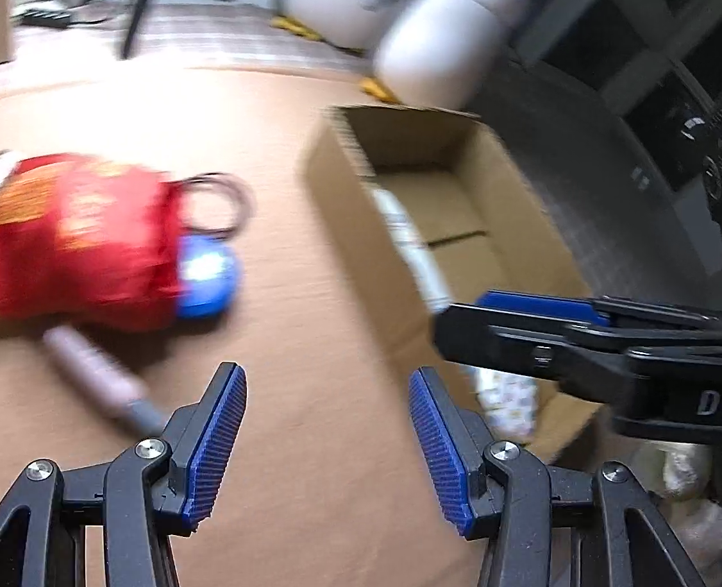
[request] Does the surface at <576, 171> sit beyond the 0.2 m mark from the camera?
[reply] Yep
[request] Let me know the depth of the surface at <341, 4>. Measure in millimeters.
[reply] 347 mm or so.
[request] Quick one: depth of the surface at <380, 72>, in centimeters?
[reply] I'd say 36.4 cm.
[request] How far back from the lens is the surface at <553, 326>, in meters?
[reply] 0.107 m or so.
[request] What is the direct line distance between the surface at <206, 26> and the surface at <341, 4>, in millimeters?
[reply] Roughly 150 mm in a straight line.
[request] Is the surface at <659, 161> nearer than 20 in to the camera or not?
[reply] Nope
